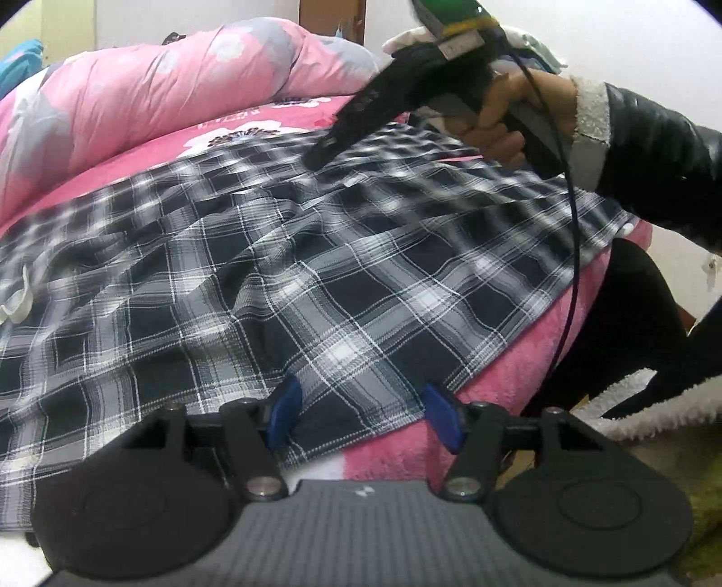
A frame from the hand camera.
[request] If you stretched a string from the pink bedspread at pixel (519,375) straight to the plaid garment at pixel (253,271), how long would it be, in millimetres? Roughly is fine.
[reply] 181
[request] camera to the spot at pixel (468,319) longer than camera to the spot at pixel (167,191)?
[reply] no
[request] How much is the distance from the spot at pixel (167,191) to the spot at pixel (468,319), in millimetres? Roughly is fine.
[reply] 359
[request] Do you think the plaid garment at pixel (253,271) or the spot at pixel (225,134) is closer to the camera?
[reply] plaid garment at pixel (253,271)
